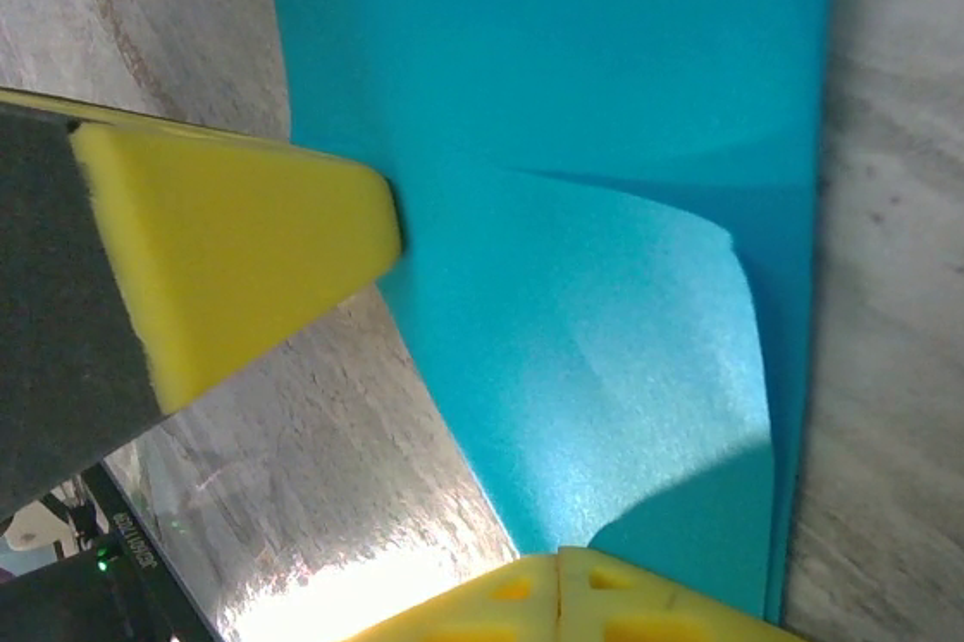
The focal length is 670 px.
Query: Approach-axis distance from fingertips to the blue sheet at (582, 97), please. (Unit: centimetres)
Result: 0.6 centimetres.
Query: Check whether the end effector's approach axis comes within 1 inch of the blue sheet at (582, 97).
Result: No.
